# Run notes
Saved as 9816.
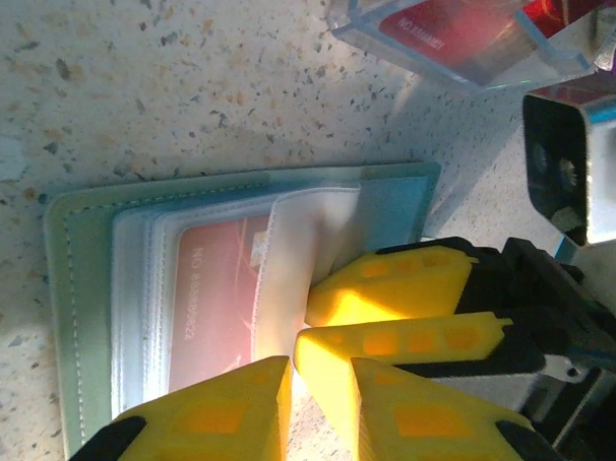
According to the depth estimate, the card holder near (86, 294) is 9.3 centimetres from the camera.
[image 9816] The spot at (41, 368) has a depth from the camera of 9.4 centimetres.
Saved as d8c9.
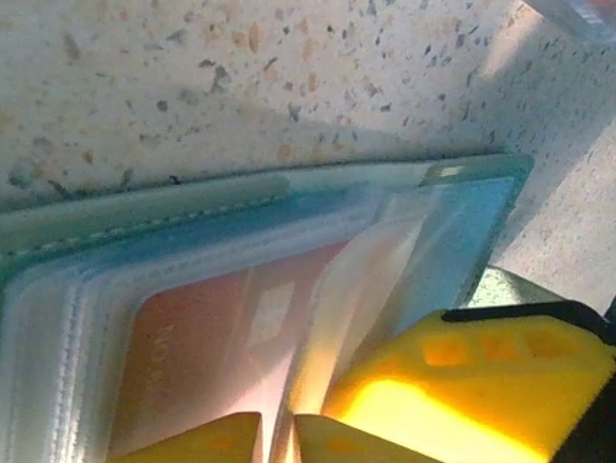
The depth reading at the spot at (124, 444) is 7.6 centimetres.
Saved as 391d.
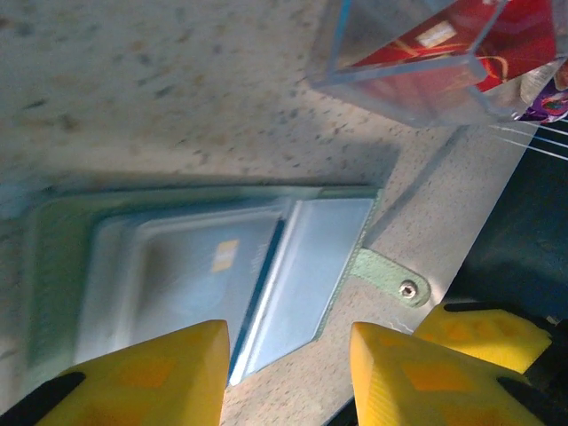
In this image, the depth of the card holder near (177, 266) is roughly 9.7 centimetres.
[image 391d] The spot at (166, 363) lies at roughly 6.9 centimetres from the camera.
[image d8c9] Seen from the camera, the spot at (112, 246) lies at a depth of 6.7 centimetres.
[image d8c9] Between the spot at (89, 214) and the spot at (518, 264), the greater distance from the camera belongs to the spot at (518, 264).
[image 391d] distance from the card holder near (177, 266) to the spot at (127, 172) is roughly 2.9 centimetres
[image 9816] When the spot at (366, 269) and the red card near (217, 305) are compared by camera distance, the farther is the spot at (366, 269).
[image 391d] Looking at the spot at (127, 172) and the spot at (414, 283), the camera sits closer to the spot at (127, 172).
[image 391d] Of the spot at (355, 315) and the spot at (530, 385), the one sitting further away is the spot at (355, 315).
